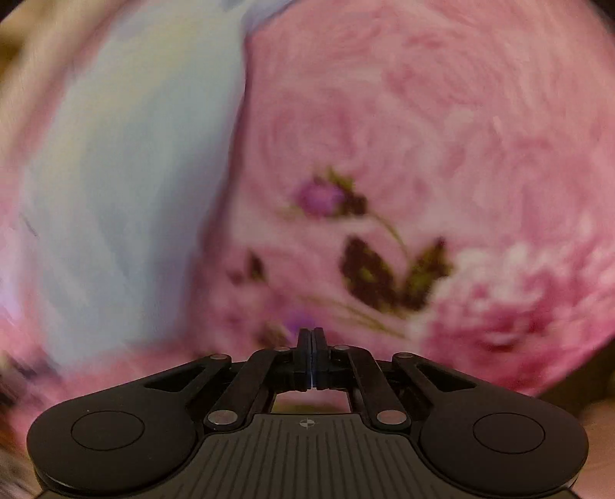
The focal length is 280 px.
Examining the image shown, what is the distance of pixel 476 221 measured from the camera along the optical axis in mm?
185

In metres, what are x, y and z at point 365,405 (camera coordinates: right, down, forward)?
(0.015, 0.033, 0.062)

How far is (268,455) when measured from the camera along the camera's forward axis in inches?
1.82

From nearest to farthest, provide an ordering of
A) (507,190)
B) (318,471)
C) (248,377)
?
(318,471) < (248,377) < (507,190)

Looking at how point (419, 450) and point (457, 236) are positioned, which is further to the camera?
point (457, 236)

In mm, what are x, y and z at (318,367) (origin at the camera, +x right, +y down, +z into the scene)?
(6, 33, 93)

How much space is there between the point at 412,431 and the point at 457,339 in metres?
0.16

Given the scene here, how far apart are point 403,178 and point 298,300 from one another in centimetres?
12.6

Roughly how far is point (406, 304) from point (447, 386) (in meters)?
0.14

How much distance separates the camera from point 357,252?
0.21 metres

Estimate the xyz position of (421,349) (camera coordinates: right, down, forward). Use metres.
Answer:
(0.089, 0.061, 0.195)

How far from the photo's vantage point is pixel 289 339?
22.7 centimetres

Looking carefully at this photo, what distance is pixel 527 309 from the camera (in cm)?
16.9

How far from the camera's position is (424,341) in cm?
19.5

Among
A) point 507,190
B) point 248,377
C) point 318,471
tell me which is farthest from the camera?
point 507,190

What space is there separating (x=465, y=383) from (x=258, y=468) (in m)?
0.06

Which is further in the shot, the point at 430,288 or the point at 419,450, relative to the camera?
the point at 430,288

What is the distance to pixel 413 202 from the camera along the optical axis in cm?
20.1

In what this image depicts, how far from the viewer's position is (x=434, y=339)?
19.3cm

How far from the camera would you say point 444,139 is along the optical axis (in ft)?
0.63

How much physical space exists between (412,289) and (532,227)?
4.51 inches

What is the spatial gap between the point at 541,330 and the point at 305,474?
8.85 inches

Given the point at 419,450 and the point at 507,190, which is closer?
the point at 419,450
